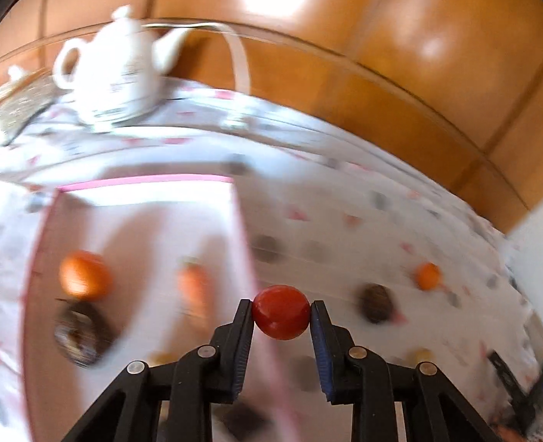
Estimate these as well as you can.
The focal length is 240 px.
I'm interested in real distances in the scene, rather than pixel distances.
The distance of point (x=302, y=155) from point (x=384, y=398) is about 11.8 inches.
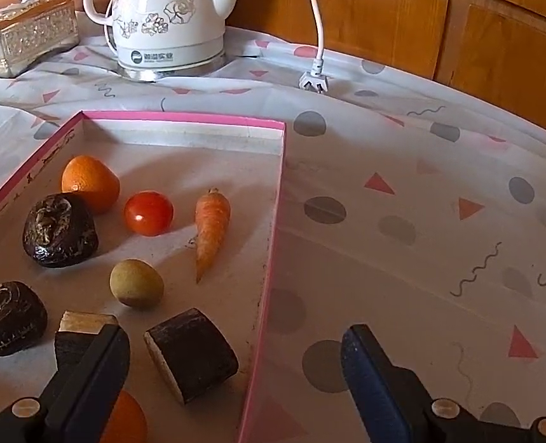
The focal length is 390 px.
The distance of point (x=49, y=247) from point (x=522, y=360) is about 11.3 inches.
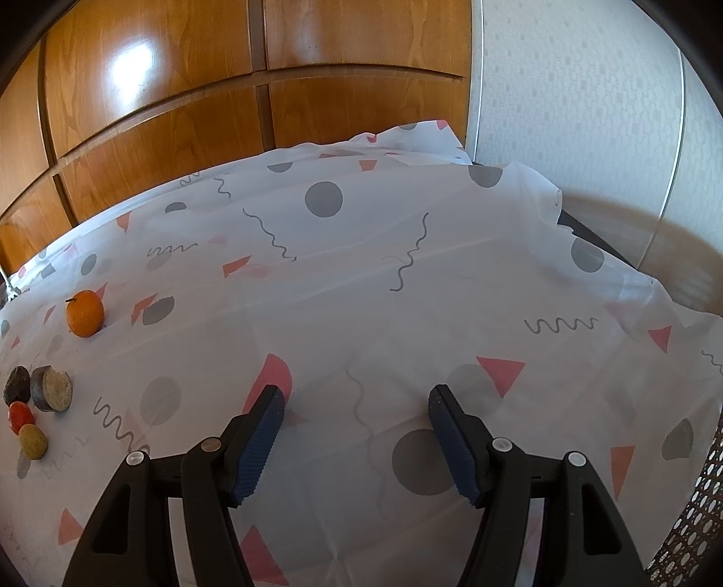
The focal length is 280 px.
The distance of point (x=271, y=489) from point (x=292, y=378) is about 2.1 inches.
